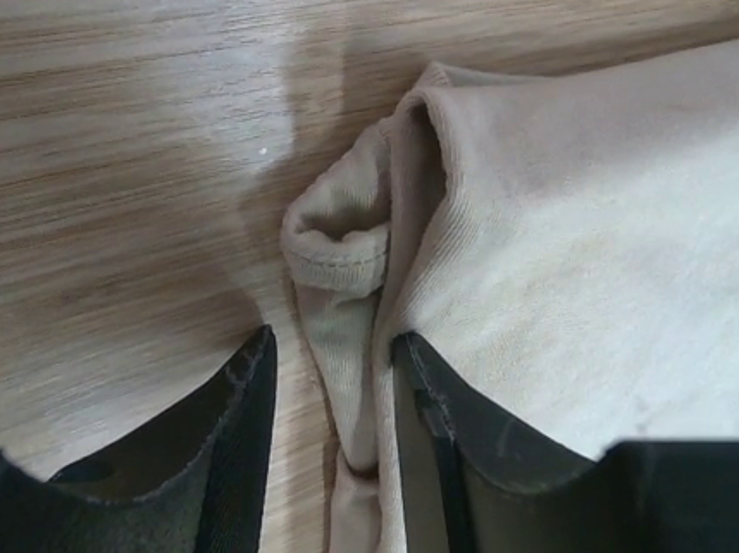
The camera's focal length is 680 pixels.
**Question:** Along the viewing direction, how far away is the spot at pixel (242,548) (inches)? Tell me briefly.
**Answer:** About 3.8 inches from the camera.

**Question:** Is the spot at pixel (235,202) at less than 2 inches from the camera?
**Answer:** no

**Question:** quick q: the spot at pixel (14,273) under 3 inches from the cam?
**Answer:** no

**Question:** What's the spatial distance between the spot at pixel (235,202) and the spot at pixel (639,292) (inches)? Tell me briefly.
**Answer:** Just about 4.5 inches.

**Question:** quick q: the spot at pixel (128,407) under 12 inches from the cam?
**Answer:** yes

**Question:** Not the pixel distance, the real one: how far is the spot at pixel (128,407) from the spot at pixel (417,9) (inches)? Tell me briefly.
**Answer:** It's about 3.9 inches.

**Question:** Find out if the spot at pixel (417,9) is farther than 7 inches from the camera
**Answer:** no

